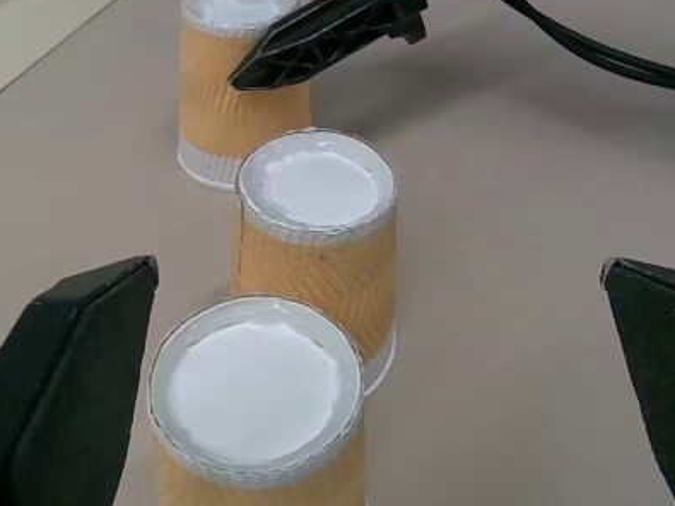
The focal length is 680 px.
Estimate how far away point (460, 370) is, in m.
0.261
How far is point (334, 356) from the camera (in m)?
0.168
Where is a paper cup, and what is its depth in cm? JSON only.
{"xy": [257, 380], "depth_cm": 16.3}
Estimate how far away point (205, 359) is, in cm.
16.6
